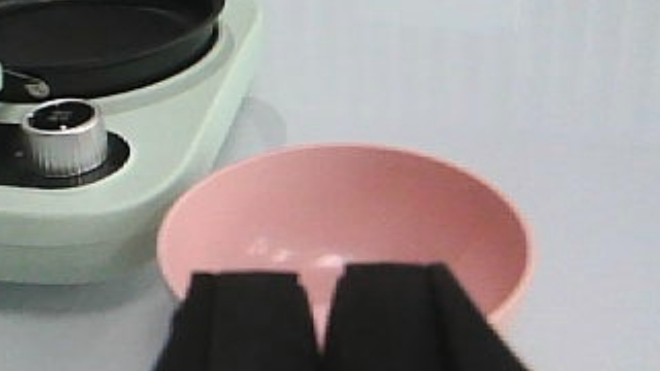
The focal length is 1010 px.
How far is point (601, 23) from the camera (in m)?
0.702
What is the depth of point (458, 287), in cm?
10.8
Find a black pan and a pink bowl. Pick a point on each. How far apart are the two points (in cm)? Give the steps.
Black pan: pixel (85, 25), depth ≈ 55.6 cm
Pink bowl: pixel (310, 211), depth ≈ 41.3 cm
Difference across the image ≈ 14.6 cm
Depth difference = 55.6 − 41.3 = 14.3 cm
Straight-line distance = √(difference across the image² + depth difference²) = √(14.6² + 14.3²) = 20.4 cm
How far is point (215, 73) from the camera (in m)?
0.492
